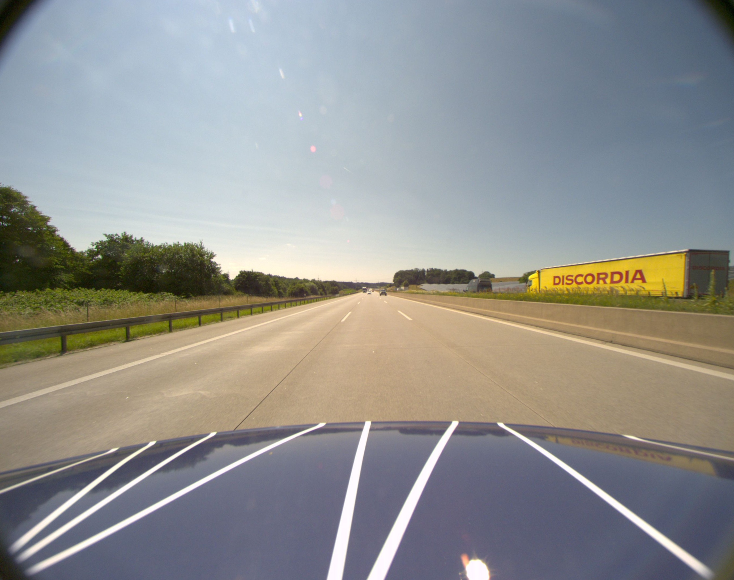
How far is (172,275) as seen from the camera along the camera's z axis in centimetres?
3171

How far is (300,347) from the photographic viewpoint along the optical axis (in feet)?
26.0

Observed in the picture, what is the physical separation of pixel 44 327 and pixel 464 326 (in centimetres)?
1686

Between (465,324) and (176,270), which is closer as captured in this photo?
(465,324)

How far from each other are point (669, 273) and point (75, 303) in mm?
40963

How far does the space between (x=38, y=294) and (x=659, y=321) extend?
1361 inches

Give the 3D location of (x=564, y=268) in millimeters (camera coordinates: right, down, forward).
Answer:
(19847, -2461, 26070)

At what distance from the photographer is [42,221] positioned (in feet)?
85.1

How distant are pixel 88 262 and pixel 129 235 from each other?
646 cm

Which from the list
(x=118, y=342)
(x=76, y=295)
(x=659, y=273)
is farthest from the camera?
(x=76, y=295)

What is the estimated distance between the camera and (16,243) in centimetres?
2236

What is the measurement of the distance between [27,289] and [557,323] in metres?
39.0

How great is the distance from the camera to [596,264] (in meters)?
22.5

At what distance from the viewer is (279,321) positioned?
14930mm

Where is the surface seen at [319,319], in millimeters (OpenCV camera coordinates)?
(-2936, 1583, 15564)

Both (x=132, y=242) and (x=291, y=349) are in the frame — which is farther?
(x=132, y=242)

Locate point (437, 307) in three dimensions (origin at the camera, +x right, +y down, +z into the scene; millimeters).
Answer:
(6178, 1251, 22881)

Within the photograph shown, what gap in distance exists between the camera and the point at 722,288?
14.4m

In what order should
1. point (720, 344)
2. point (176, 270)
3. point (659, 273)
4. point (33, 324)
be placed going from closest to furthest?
point (720, 344)
point (33, 324)
point (659, 273)
point (176, 270)

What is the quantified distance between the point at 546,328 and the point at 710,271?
1502cm

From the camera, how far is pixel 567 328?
27.0 ft

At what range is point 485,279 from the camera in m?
28.4

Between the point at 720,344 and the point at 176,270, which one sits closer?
the point at 720,344
